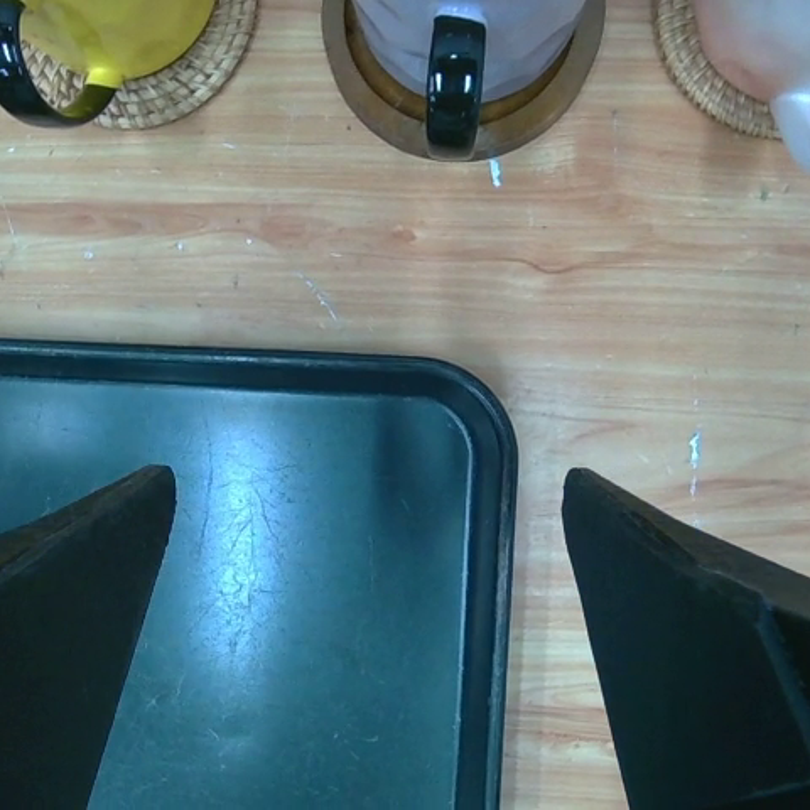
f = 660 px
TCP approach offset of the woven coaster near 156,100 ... 18.4 cm
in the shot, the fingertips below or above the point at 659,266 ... Below
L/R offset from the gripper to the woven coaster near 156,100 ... Left by 9.1 cm
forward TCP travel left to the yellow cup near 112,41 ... 16.5 cm
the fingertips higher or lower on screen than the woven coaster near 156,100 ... Lower
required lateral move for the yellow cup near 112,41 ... Left
